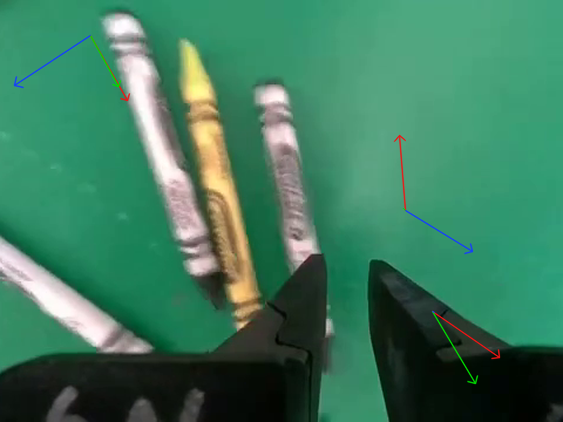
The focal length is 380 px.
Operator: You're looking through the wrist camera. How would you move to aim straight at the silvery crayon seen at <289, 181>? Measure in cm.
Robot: 1.6 left and 2.3 up
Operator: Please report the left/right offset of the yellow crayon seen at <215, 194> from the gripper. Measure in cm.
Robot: 3.8 left
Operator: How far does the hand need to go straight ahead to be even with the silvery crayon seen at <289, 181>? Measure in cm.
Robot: 2.0
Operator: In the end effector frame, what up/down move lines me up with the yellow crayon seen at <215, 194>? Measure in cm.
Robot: 2.0 up
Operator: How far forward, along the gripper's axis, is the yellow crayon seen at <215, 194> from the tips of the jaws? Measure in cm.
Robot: 1.6
